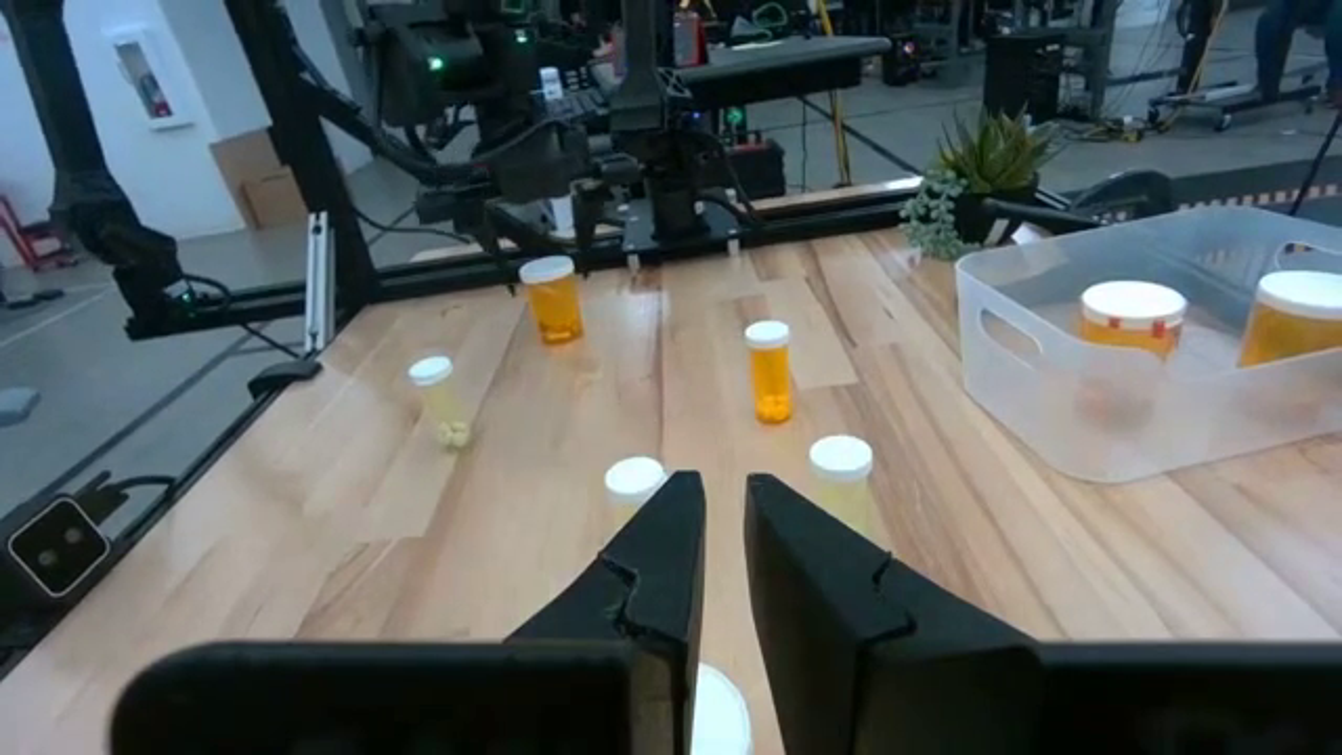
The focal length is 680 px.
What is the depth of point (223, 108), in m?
3.840
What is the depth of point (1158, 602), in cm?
27.5
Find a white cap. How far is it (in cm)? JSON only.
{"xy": [841, 451], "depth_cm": 29.2}
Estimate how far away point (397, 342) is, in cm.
63.8
